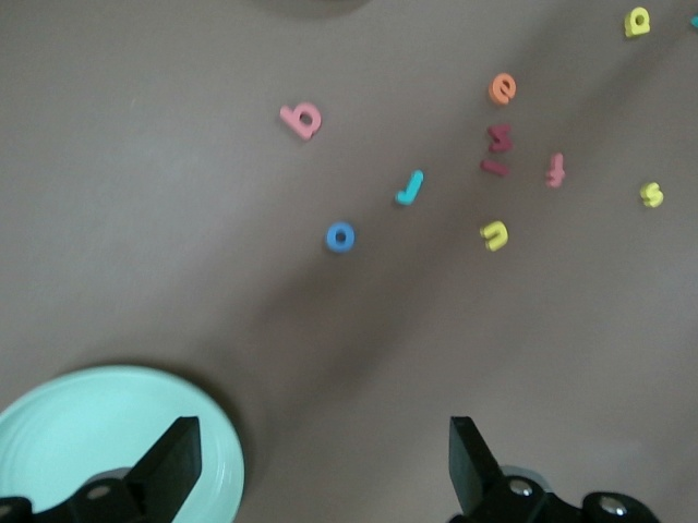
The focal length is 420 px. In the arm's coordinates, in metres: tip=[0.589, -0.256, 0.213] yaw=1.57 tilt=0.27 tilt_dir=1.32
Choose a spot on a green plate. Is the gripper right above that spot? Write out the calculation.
Green plate: pixel (65, 436)
Where the gripper would land: (276, 300)
Gap right in the image ≈ -0.173 m
Gap up in the image ≈ -0.096 m
Image right, in the arm's axes = (cos(yaw), sin(yaw)) = (cos(1.57), sin(1.57)) = (0.001, 1.000)
Image up, in the arm's axes = (-sin(yaw), cos(yaw)) = (-1.000, 0.001)
Move = gap right · image right + gap up · image up = -0.173 · (0.001, 1.000) + (-0.096) · (-1.000, 0.001) = (0.096, -0.173) m
Goal = tip + move = (0.589, -0.256) + (0.096, -0.173) = (0.685, -0.429) m
Distance to move = √(0.096² + (-0.173)²) = 0.198 m
Lined up (within 0.02 m)? 0.198 ≥ 0.02, so no
